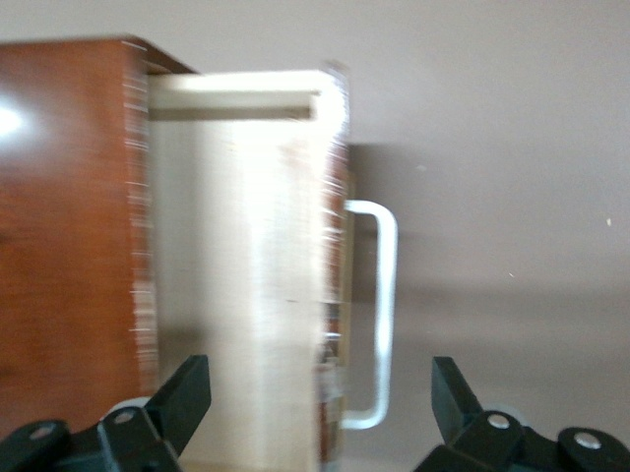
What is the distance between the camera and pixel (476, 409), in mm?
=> 112 millimetres
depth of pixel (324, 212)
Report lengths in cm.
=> 21.8 centimetres
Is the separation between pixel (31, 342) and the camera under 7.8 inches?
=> no
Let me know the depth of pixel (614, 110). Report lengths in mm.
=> 354 millimetres
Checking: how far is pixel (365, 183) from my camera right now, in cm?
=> 40.3 centimetres
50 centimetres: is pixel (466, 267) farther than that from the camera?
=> no
